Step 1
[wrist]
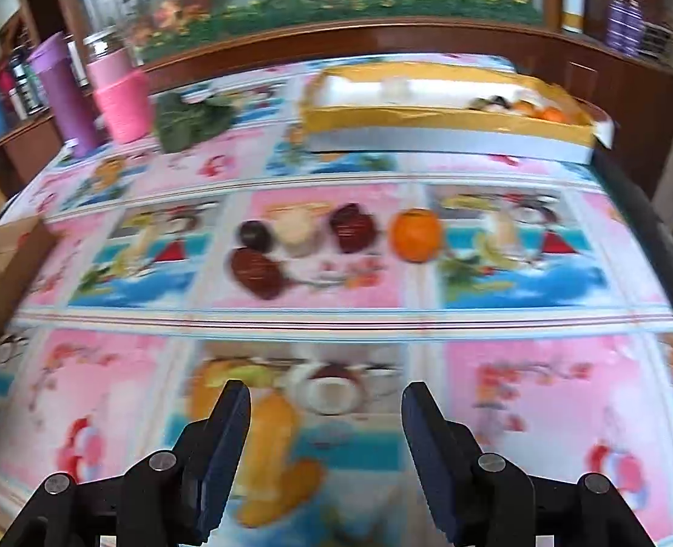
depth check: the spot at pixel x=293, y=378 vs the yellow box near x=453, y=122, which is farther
The yellow box near x=453, y=122
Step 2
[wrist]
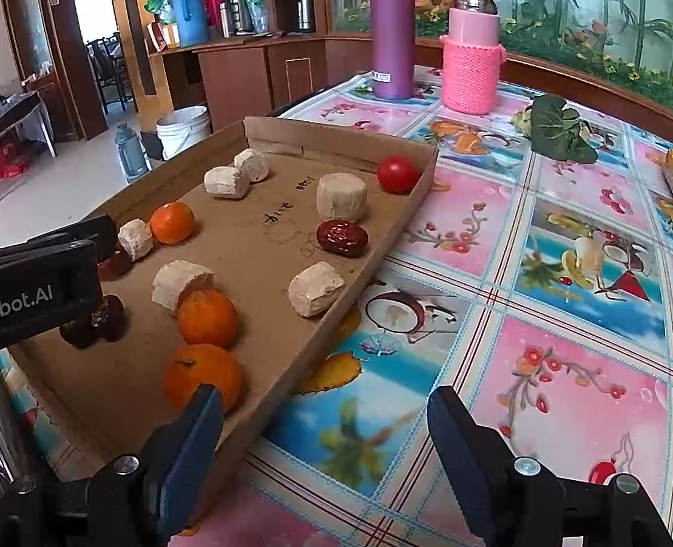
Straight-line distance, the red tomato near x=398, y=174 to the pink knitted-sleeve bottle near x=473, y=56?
Approx. 26.4 cm
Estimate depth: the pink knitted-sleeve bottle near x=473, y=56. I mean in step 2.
Approx. 39.6 cm
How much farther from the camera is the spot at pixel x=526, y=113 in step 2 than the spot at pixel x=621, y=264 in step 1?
16.7 cm
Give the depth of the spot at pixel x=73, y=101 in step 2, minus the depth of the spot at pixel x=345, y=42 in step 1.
152.2 cm
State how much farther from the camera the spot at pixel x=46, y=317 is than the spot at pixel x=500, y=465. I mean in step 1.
Approx. 17.8 cm
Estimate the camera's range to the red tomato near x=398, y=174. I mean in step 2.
Approx. 28.3 cm
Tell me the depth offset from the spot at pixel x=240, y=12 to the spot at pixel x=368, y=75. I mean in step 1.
Approx. -66.2 cm
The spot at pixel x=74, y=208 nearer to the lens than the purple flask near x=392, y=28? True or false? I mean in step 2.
False
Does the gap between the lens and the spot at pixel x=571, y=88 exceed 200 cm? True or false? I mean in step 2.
False
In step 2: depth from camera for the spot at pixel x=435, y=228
Approx. 26.5 cm
